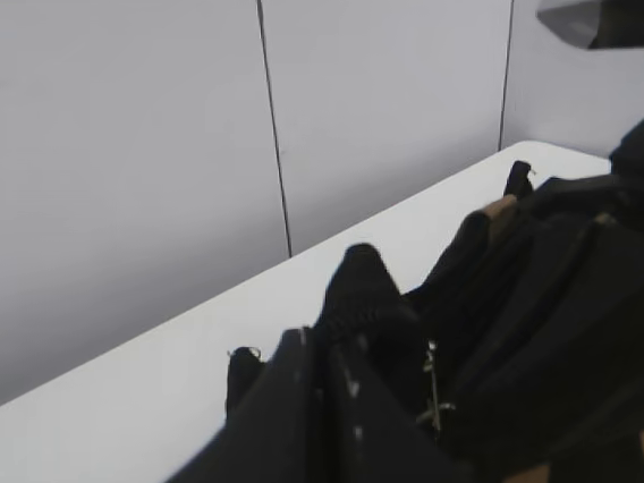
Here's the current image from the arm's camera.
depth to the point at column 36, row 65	46cm
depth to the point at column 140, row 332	62cm
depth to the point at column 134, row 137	53cm
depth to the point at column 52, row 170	50cm
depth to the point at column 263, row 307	54cm
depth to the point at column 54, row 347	57cm
